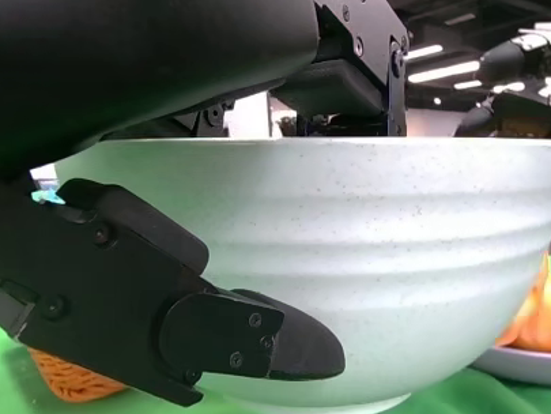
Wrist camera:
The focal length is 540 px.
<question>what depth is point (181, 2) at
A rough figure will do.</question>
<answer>80 mm.</answer>
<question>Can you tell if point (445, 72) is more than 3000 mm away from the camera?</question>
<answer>Yes.</answer>
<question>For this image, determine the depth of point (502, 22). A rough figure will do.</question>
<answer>5994 mm.</answer>
